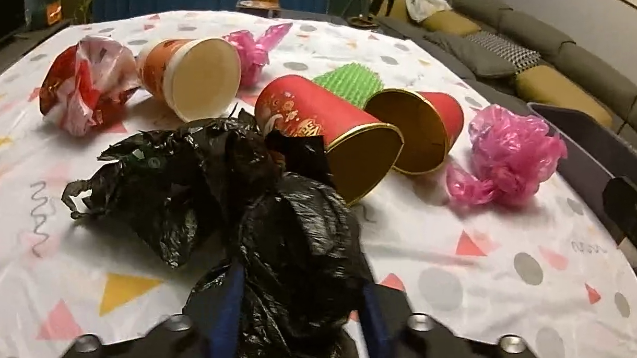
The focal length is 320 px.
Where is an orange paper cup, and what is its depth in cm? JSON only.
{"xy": [363, 146], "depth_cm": 19.7}
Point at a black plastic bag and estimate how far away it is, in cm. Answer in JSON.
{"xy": [198, 179], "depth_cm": 14.8}
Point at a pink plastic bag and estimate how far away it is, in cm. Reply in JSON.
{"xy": [514, 151], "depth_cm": 22.9}
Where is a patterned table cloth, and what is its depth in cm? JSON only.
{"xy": [473, 266], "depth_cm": 18.6}
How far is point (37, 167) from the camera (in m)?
0.184
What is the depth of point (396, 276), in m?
0.173
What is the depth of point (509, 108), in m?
1.314
